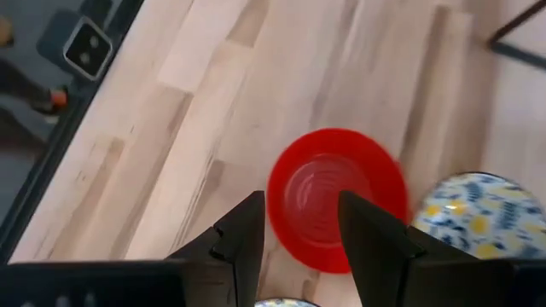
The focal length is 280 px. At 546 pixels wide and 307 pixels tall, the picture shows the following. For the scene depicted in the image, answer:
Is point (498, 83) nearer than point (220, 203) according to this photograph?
No

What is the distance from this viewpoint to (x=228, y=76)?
0.294 m

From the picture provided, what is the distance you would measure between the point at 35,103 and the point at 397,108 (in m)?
0.371

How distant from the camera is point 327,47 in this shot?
308mm

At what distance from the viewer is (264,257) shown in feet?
0.846

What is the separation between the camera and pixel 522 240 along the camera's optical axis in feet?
0.783

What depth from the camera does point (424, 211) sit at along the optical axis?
9.83 inches

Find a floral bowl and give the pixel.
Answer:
(478, 212)

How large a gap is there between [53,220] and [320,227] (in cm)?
25.0

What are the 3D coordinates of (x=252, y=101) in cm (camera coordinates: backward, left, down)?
(-29.0, 2.4, -5.4)

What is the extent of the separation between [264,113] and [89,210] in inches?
7.56

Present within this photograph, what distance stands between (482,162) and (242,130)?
0.252 metres

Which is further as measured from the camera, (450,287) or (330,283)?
(330,283)

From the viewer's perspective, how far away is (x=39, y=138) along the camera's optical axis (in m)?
0.268

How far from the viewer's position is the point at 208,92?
28.9cm

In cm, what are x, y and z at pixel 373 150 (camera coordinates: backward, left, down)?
(-25.4, -9.0, -0.3)

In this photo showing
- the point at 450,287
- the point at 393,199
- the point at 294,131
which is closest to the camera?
the point at 450,287

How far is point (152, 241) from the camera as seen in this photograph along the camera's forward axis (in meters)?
0.256
